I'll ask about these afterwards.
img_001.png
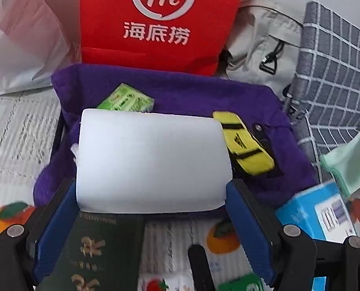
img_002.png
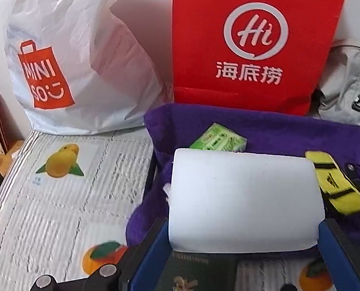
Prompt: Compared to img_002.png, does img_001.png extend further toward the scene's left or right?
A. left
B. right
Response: B. right

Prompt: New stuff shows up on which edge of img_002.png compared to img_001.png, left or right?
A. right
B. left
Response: B. left

